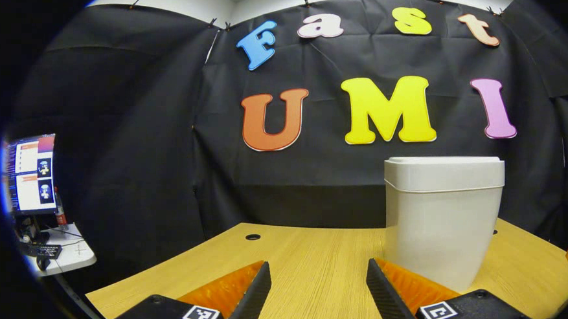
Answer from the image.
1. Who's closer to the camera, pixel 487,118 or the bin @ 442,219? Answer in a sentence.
It looks like the bin @ 442,219 is nearer.
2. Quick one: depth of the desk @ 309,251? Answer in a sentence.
I'd estimate 50.9 cm.
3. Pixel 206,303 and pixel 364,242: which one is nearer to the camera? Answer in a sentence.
The nearer one is pixel 206,303.
